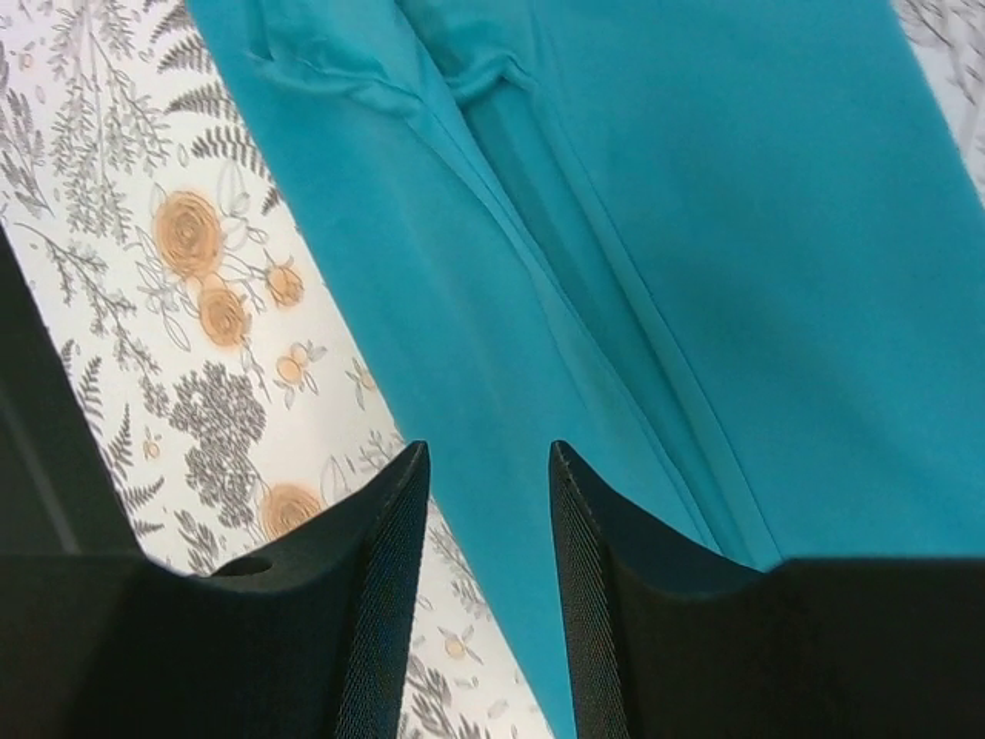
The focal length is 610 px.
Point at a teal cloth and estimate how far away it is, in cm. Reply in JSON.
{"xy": [668, 237], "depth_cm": 20.9}
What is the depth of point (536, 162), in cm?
21.8
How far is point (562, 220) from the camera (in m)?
0.22
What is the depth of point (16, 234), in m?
0.32
